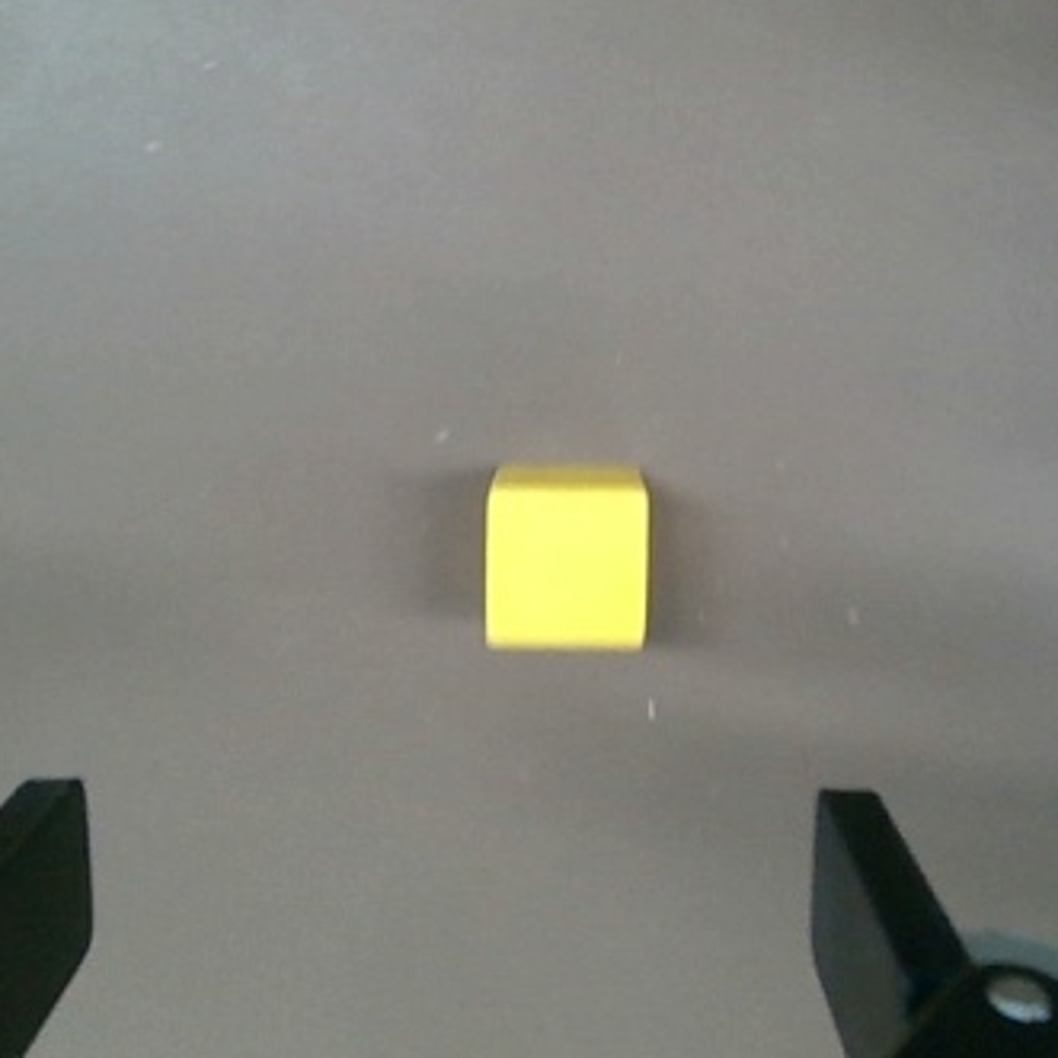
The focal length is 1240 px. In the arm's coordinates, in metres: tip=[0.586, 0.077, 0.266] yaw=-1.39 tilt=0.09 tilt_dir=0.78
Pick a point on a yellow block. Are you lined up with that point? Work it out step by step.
Yellow block: pixel (570, 554)
Going straight down, the gripper lands at: (540, 529)
Offset right in the picture ≈ 0.010 m
Offset up in the picture ≈ -0.008 m
Picture right, in the arm's axes = (cos(yaw), sin(yaw)) = (cos(-1.39), sin(-1.39)) = (0.180, -0.984)
Picture up, in the arm's axes = (-sin(yaw), cos(yaw)) = (0.984, 0.180)
Move = offset right * picture right + offset up * picture up = 0.010 * (0.180, -0.984) + (-0.008) * (0.984, 0.180) = (-0.006, -0.011) m
Goal = tip + move = (0.586, 0.077) + (-0.006, -0.011) = (0.580, 0.066) m
Distance to move = sqrt((-0.006)^2 + (-0.011)^2) = 0.013 m
Lined up (within 0.02 m)? 0.013 < 0.02, so yes
